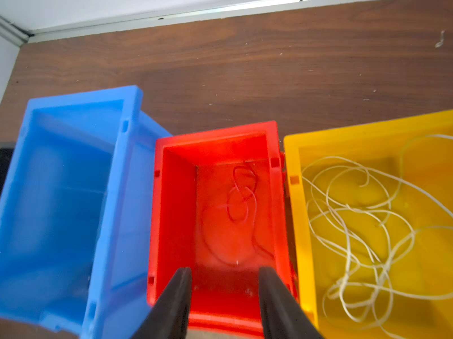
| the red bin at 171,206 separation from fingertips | 114 millimeters |
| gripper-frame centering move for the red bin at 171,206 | 48 millimeters left and 31 millimeters down |
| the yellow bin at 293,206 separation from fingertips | 85 millimeters |
